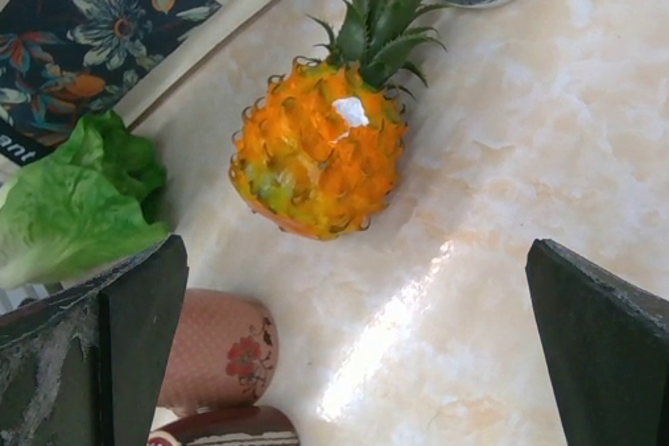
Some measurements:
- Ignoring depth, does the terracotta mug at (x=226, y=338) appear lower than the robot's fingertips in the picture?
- yes
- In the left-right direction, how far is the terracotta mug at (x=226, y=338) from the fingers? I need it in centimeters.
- 8.6 cm left
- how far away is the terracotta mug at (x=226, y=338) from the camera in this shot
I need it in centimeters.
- 35.3 cm
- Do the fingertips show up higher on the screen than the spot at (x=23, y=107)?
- no
